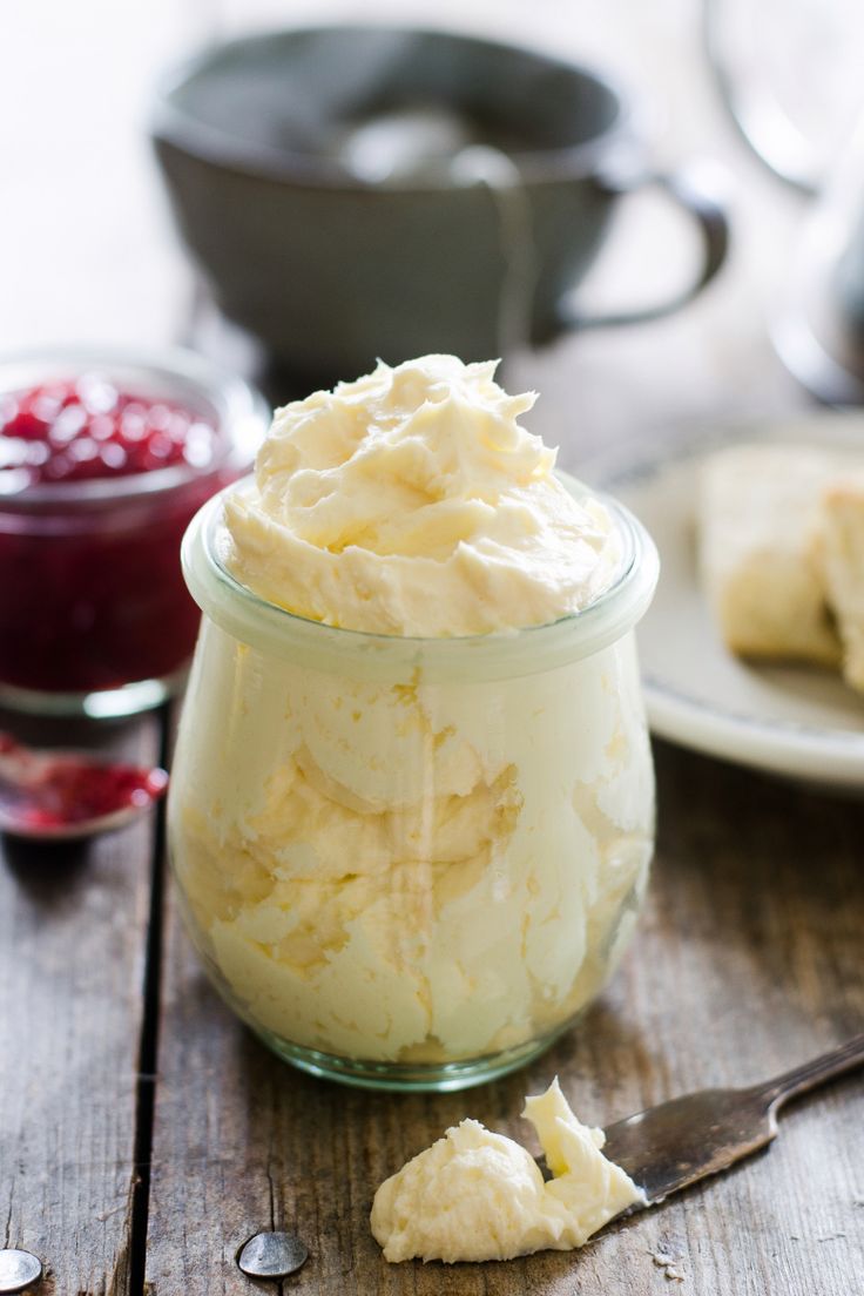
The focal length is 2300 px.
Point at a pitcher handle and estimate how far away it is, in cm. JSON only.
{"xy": [710, 243], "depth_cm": 52.9}
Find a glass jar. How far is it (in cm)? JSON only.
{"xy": [412, 827], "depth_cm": 32.4}
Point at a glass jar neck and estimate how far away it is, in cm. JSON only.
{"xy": [423, 652], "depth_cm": 31.6}
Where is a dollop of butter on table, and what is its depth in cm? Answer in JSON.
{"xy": [503, 1190], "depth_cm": 32.7}
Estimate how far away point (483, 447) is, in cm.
32.9
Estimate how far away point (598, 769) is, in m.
0.337
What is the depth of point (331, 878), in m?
0.329
